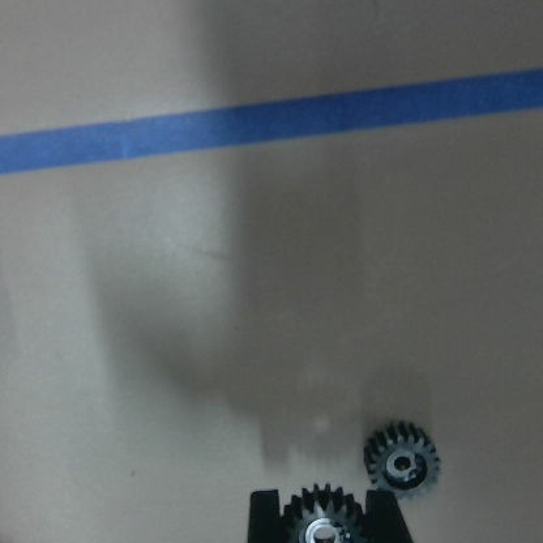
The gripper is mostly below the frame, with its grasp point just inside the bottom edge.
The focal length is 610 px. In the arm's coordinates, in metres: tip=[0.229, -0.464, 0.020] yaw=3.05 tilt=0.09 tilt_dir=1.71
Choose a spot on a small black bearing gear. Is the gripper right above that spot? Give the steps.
Small black bearing gear: pixel (321, 518)
Going straight down, the gripper lands at: (322, 528)
Error right in the picture ≈ -0.001 m
Error up in the picture ≈ 0.011 m
Picture right, in the arm's axes = (cos(yaw), sin(yaw)) = (cos(3.05), sin(3.05)) = (-0.996, 0.091)
Picture up, in the arm's axes = (-sin(yaw), cos(yaw)) = (-0.091, -0.996)
Move = error right * picture right + error up * picture up = -0.001 * (-0.996, 0.091) + 0.011 * (-0.091, -0.996) = (0.000, -0.011) m
Goal = tip + move = (0.229, -0.464) + (0.000, -0.011) = (0.229, -0.475) m
Distance to move = sqrt(0.000^2 + (-0.011)^2) = 0.011 m
Lined up (within 0.02 m)? 0.011 < 0.02, so yes
